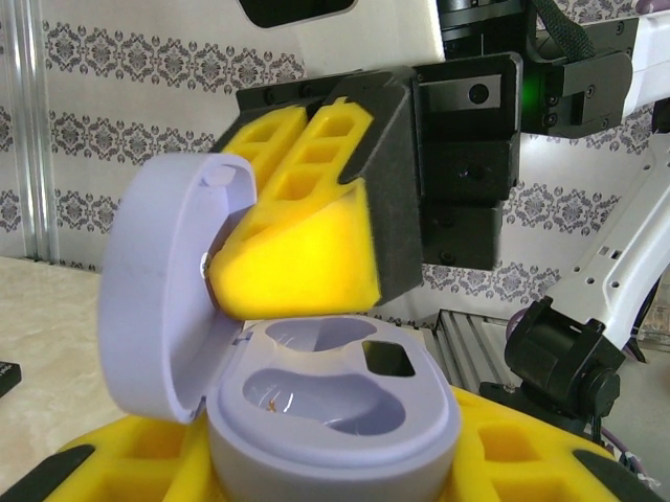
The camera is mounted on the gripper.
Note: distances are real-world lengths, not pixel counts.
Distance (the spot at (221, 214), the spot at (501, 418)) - 0.067 metres
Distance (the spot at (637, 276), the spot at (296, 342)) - 0.363 metres
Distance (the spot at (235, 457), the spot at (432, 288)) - 0.680 metres
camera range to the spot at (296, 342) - 0.088 metres
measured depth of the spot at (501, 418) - 0.071 metres
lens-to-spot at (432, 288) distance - 0.705 metres
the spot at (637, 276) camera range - 0.338 metres
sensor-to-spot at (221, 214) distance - 0.089 metres
